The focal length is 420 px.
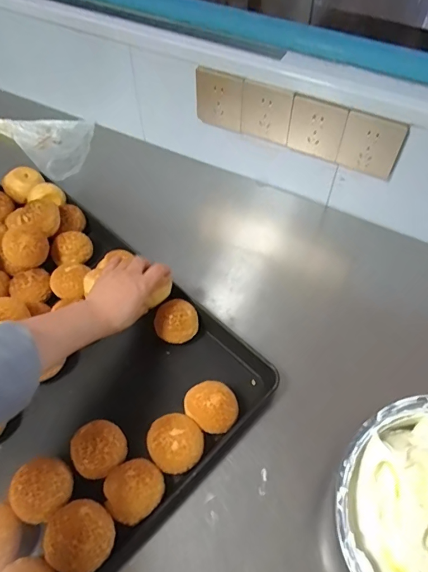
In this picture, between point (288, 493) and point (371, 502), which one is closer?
point (371, 502)

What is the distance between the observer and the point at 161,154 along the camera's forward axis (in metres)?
0.827

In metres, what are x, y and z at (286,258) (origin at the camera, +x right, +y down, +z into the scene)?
(0.157, -0.059, 0.917)

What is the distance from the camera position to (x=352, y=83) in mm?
601

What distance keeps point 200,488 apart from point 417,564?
231mm

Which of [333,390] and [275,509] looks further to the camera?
[333,390]

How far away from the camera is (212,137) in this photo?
2.670 feet

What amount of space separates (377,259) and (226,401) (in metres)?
0.468

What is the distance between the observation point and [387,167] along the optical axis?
63.6 centimetres

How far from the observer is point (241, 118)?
693 millimetres

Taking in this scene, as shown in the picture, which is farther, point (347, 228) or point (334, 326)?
point (334, 326)

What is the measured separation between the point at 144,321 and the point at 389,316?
51.6 centimetres

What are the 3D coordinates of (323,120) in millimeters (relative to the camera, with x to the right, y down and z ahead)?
(161, -244, 623)

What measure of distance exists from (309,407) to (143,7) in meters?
0.832

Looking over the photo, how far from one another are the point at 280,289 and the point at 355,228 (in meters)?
0.216

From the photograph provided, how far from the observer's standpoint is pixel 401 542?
42.1cm

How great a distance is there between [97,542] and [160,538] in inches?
2.94

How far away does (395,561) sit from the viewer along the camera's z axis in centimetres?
41.6

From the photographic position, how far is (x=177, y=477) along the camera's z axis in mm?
489

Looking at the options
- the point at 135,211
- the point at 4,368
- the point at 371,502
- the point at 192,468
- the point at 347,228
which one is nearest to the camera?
the point at 4,368

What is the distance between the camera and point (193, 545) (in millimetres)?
461

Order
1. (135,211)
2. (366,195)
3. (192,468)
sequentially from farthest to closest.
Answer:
1. (135,211)
2. (366,195)
3. (192,468)

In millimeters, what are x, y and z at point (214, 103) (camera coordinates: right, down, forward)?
(1, -293, 681)
